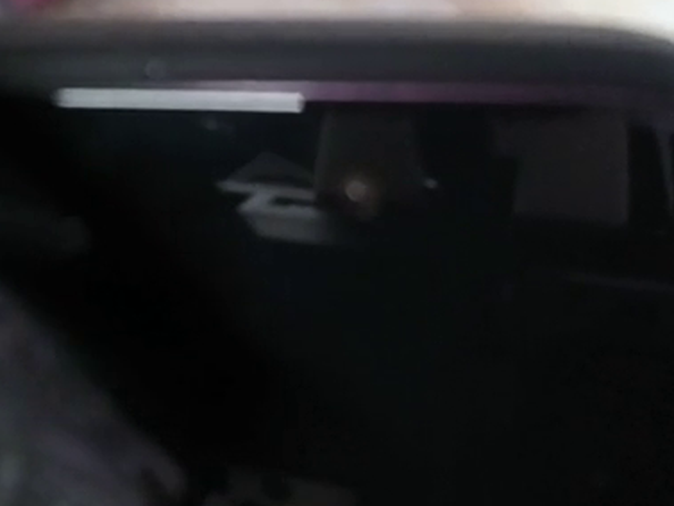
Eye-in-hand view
What's the depth of the spot at (446, 6) in this frame?
Answer:
approx. 19.8 cm
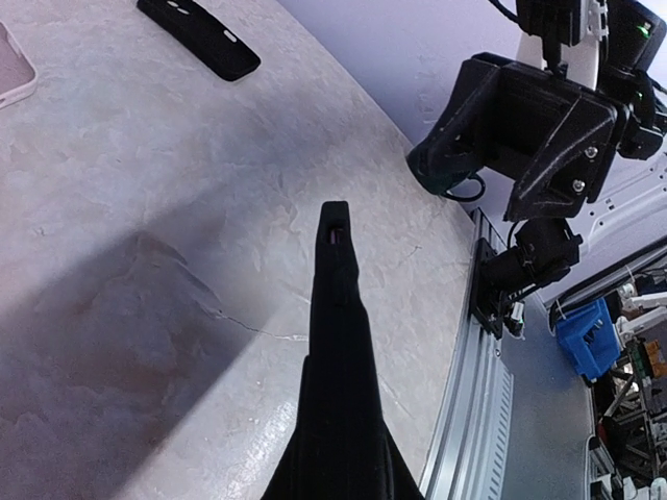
What's the depth of the spot at (409, 128) in this frame?
Answer:
approx. 66.5 cm
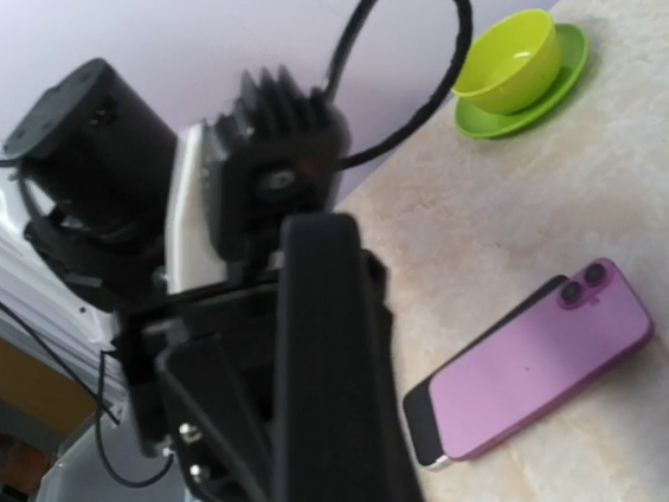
What's the depth of the green saucer at (555, 89) in this frame?
Answer:
approx. 51.7 cm
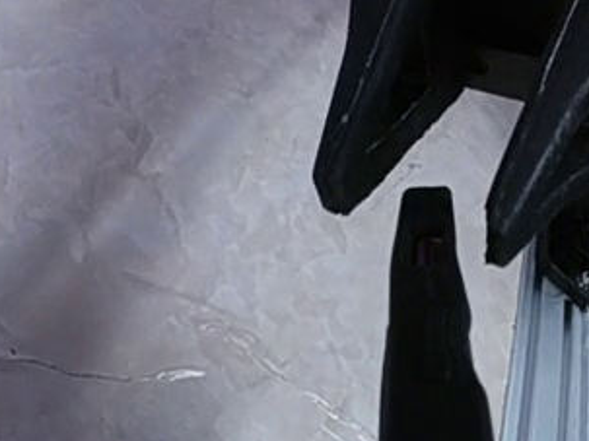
What's the depth of the spot at (506, 237) in this frame?
Answer:
approx. 13.2 cm
